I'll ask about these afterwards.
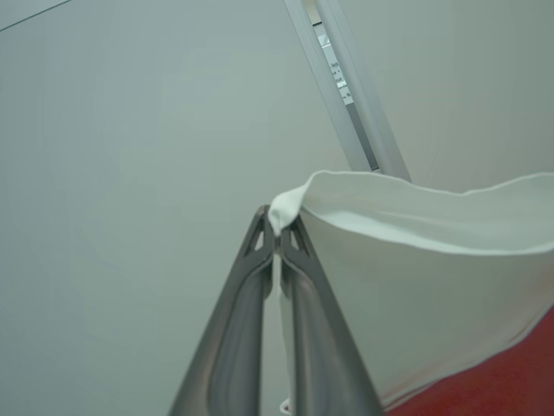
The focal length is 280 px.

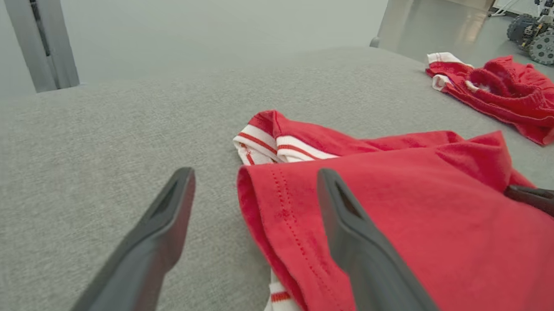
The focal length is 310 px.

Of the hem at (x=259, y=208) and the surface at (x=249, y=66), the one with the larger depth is the surface at (x=249, y=66).
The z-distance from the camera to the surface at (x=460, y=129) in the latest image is 330 mm.
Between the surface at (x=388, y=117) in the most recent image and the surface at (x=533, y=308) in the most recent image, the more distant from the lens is the surface at (x=388, y=117) in the most recent image.
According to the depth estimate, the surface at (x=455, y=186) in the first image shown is 447 mm from the camera.
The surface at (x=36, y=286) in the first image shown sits 473 mm from the camera.
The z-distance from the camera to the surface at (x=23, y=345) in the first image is 478 mm.
